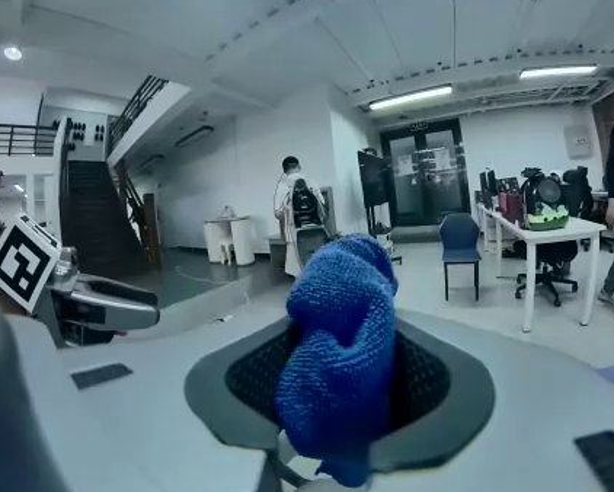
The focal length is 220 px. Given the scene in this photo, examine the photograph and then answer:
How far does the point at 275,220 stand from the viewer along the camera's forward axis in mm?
3435

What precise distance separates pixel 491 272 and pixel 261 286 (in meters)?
3.011

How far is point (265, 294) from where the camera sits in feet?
9.792

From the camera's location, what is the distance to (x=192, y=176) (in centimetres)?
457.8

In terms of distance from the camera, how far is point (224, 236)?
3.647 metres

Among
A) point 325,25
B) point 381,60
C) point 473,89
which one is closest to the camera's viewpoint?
point 325,25

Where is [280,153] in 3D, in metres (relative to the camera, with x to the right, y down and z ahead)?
(-0.437, -1.372, 3.126)

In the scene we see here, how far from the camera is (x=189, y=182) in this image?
4.682 m

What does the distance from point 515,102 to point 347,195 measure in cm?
384.6

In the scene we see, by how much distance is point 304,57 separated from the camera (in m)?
2.005

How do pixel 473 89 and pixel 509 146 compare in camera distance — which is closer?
pixel 473 89

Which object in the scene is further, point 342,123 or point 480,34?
point 342,123

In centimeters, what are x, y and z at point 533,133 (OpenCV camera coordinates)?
(446.8, -205.0, 257.3)

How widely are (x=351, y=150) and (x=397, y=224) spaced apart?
8.256 ft

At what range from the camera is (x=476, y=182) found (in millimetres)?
3580

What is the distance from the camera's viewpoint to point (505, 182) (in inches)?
72.15

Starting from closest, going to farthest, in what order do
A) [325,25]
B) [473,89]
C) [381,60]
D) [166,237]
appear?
[325,25], [381,60], [473,89], [166,237]

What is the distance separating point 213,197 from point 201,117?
1549mm

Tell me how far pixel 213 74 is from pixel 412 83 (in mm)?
2749

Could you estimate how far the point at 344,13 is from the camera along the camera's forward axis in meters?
1.307

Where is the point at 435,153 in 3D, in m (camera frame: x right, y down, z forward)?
(2.811, -1.966, 3.983)

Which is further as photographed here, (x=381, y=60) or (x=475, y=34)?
(x=381, y=60)

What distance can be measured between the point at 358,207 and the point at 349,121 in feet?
4.620
